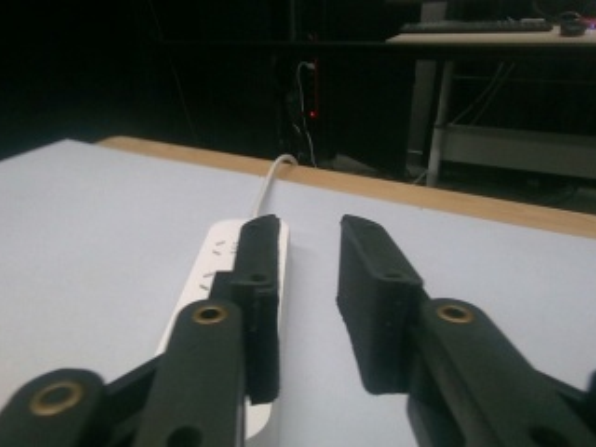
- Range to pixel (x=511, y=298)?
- Maybe 310mm.
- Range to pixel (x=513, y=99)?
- Maybe 1902mm.
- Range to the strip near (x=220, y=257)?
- Maybe 300mm.
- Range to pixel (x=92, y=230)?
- Maybe 400mm.
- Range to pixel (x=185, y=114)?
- Maybe 1646mm.
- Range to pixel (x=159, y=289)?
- Maybe 316mm.
